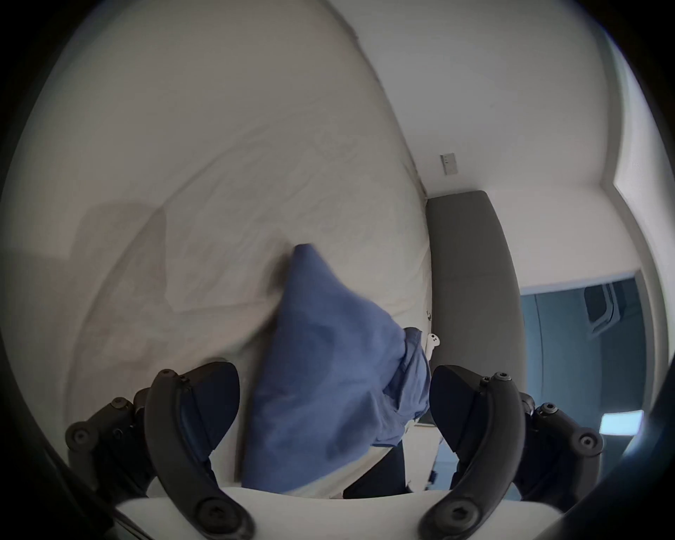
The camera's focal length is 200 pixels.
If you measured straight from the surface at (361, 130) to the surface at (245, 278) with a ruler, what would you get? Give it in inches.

About 14.5 inches

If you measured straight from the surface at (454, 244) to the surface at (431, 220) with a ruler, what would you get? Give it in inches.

About 10.6 inches

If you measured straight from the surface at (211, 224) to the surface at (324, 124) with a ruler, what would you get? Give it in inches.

About 8.1 inches

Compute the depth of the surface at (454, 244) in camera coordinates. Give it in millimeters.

About 1079 millimeters

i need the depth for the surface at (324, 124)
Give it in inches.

About 8.4 inches

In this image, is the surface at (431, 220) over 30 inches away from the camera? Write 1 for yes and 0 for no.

1

